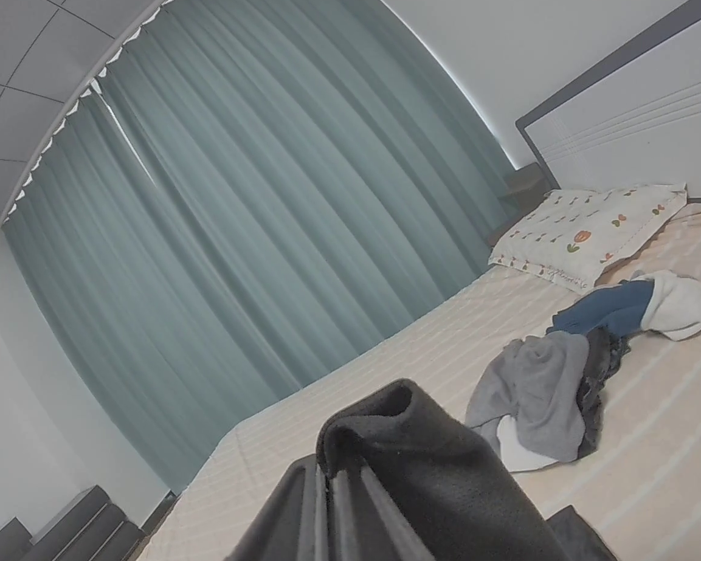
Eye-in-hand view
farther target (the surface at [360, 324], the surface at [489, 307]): surface at [360, 324]
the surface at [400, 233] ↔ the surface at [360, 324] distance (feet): 2
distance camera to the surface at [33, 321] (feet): 6
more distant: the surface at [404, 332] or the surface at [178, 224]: surface at [178, 224]
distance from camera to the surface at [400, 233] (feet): 5
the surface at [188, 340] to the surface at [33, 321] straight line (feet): 5
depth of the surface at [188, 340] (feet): 6
